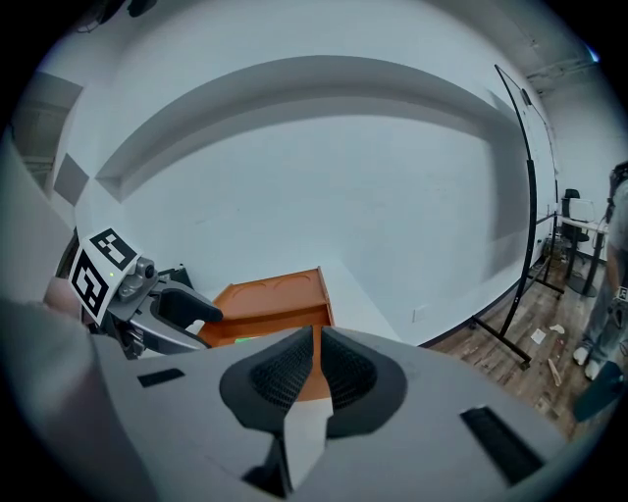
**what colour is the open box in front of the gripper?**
Orange-brown

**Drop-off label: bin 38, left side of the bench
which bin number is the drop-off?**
The drop-off is bin 38.

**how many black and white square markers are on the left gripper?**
There are two markers.

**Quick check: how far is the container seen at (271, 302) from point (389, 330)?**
approx. 23 centimeters

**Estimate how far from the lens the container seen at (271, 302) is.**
approx. 28 centimeters

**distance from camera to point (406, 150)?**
approx. 54 centimeters

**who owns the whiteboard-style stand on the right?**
Can't tell who owns it from the photo.

